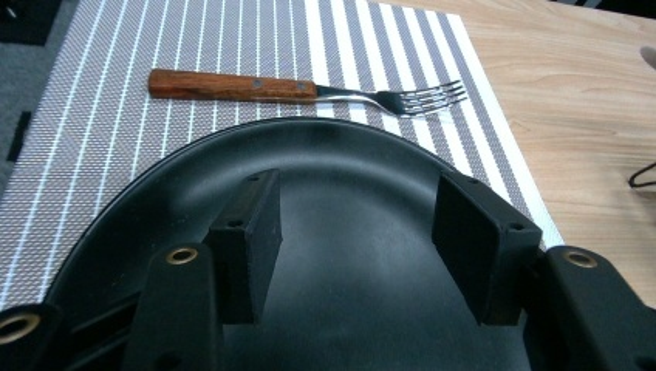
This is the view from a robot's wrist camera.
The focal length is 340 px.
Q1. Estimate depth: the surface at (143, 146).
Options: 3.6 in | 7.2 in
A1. 7.2 in

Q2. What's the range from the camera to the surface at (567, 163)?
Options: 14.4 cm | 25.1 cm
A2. 25.1 cm

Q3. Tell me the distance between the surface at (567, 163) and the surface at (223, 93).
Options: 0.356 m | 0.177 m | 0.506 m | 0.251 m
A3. 0.251 m

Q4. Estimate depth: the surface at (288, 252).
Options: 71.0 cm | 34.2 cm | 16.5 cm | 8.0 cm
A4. 16.5 cm

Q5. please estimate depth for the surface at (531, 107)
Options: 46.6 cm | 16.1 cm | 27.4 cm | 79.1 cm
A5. 27.4 cm

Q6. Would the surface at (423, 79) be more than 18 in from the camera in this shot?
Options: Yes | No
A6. No

